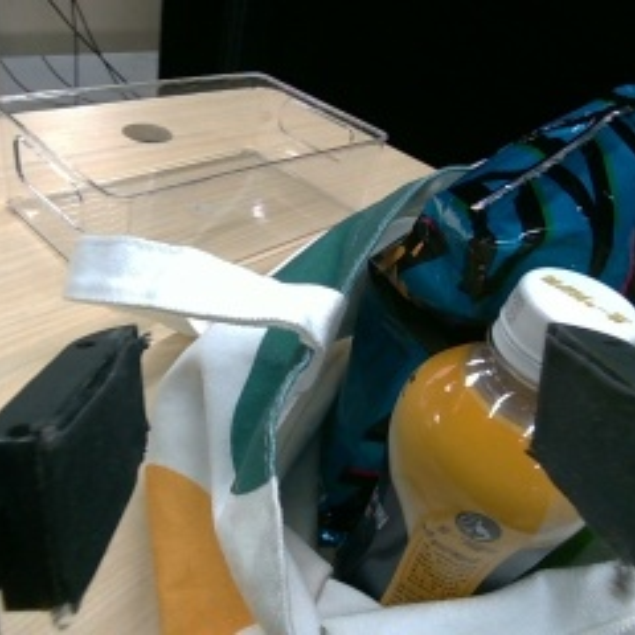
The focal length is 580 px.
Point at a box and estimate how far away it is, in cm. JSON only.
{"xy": [104, 165], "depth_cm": 48.6}
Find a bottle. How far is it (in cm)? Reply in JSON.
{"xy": [488, 514], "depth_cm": 14.5}
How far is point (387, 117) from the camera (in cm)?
127.9
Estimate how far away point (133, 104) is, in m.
0.47
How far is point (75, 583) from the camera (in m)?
0.07
